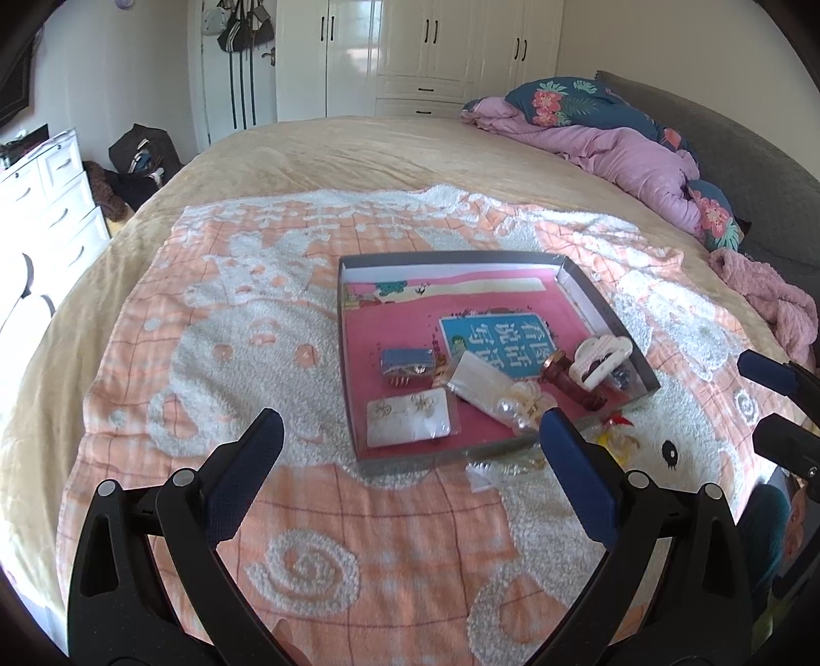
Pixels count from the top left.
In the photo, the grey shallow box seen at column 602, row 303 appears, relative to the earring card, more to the right.
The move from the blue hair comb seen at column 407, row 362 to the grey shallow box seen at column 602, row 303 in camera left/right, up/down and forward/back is 9.4 inches right, 2.3 inches up and 3.3 inches forward.
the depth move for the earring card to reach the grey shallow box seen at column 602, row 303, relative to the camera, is farther
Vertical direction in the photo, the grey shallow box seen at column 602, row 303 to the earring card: down.
